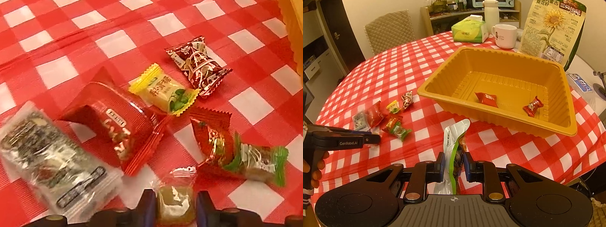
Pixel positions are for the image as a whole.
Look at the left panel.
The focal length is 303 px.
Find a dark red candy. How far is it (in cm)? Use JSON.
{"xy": [198, 65], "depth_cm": 23.6}
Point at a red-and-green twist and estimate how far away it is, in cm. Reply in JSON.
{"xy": [238, 150], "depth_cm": 19.4}
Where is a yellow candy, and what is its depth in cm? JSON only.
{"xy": [163, 89], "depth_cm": 22.0}
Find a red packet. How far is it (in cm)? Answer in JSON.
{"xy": [117, 122], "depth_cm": 18.0}
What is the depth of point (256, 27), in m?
0.30
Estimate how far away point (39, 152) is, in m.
0.17
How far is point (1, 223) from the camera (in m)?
0.16
